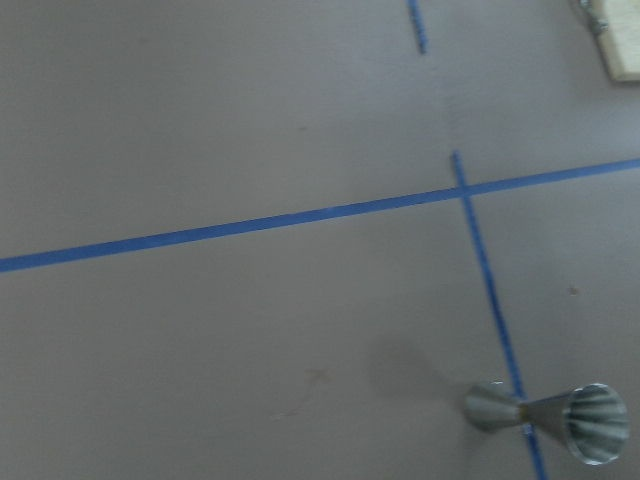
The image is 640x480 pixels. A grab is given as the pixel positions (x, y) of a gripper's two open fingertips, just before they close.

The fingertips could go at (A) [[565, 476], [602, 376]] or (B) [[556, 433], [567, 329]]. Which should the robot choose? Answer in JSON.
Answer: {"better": "A", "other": "finger_hits_object"}

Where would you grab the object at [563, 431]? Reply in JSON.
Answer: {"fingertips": [[550, 471], [611, 382]]}

